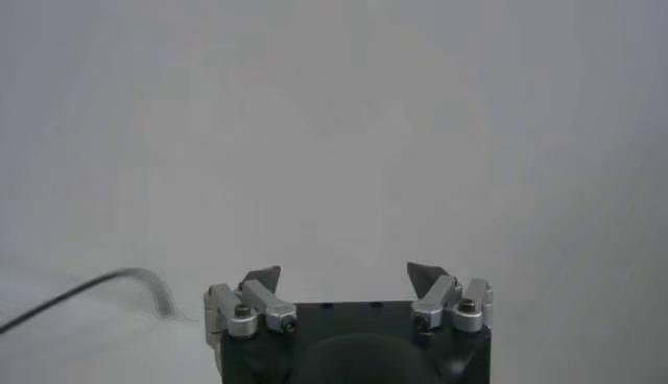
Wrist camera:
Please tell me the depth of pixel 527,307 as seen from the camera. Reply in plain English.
Somewhere near 40.0 cm.
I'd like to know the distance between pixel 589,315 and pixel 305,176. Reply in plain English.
My estimate is 36.5 cm.
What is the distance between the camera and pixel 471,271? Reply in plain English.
Estimated at 40.3 cm.
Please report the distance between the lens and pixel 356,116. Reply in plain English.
I'd estimate 38.9 cm.
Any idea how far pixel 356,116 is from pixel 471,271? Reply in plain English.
That's roughly 22.5 cm.
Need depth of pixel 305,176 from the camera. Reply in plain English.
41.5 cm from the camera.
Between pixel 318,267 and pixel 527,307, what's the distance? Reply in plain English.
About 25.2 cm, straight-line.
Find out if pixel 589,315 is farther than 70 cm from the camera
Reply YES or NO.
NO
